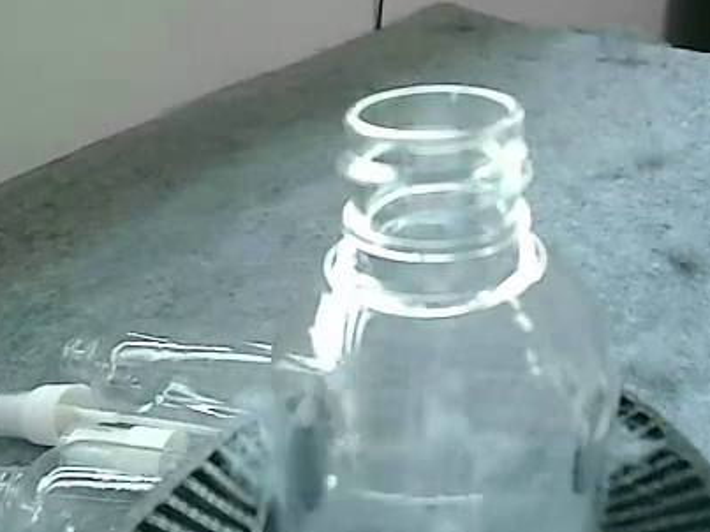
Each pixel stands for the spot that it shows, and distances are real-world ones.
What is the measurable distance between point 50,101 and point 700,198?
0.38 meters

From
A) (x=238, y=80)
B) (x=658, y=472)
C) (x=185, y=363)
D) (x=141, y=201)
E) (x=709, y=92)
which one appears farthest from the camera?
(x=238, y=80)

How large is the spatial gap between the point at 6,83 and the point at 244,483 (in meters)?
0.43

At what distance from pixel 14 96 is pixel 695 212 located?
38.8 cm

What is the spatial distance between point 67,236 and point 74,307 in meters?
0.07

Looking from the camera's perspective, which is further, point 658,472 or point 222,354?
point 222,354

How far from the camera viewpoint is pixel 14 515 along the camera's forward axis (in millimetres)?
275

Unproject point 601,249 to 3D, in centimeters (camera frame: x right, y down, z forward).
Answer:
(12.0, -0.8, 38.4)

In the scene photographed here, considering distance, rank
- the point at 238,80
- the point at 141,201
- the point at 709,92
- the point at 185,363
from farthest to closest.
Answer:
the point at 238,80 → the point at 709,92 → the point at 141,201 → the point at 185,363

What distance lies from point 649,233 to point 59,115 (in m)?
0.35

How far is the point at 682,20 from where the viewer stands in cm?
113.2

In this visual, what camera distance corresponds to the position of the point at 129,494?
0.27m

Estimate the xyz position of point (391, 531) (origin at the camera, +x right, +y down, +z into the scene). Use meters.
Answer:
(0.005, 0.036, 0.108)

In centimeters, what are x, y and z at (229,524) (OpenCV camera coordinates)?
(-1.6, 3.2, 9.9)

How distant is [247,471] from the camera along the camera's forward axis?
0.353 ft

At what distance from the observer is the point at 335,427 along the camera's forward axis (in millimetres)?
109

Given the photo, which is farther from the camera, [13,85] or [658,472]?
[13,85]

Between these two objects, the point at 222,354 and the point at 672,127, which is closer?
the point at 222,354

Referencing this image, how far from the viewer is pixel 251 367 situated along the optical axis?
33.0cm

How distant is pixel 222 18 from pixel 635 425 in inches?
20.44

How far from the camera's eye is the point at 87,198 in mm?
465

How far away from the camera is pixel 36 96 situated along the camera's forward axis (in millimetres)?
487

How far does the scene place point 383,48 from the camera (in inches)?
25.68
